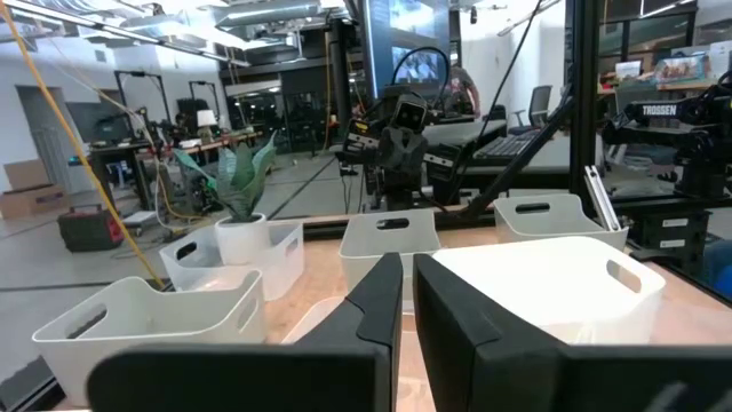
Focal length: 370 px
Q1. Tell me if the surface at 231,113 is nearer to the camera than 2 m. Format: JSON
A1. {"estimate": false}

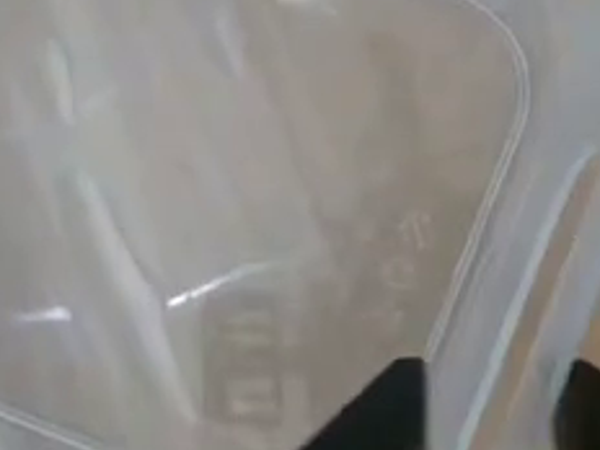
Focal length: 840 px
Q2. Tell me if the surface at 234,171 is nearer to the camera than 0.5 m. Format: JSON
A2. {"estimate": true}

